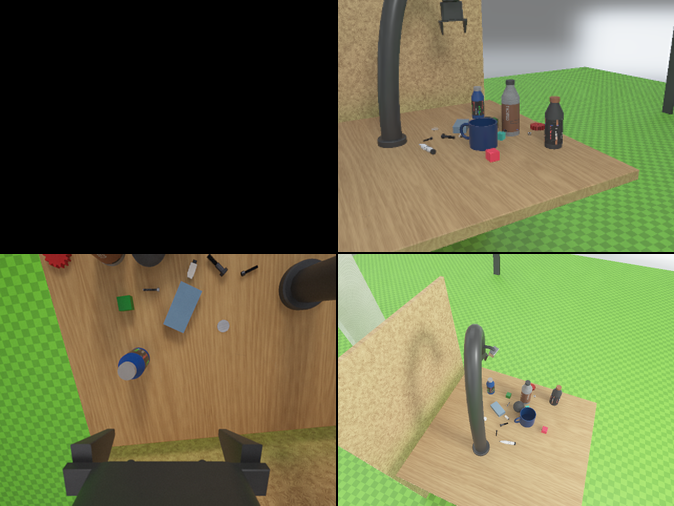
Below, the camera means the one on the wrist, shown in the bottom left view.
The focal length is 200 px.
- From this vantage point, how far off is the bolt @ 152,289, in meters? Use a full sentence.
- The bolt @ 152,289 has a depth from the camera of 0.408 meters.
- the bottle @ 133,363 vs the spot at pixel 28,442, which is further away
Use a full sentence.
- Ranking the bottle @ 133,363 and the spot at pixel 28,442 by depth, the farther comes out as the spot at pixel 28,442.
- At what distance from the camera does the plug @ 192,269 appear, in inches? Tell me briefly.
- Measured from the camera, the plug @ 192,269 is 15.4 inches away.
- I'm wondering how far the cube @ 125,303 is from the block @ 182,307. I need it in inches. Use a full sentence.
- Measured point to point, the block @ 182,307 and the cube @ 125,303 are 4.4 inches apart.
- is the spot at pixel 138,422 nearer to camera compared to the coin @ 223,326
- no
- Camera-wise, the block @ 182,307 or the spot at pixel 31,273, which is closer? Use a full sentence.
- Checking the block @ 182,307 against the spot at pixel 31,273, the one with less depth is the block @ 182,307.
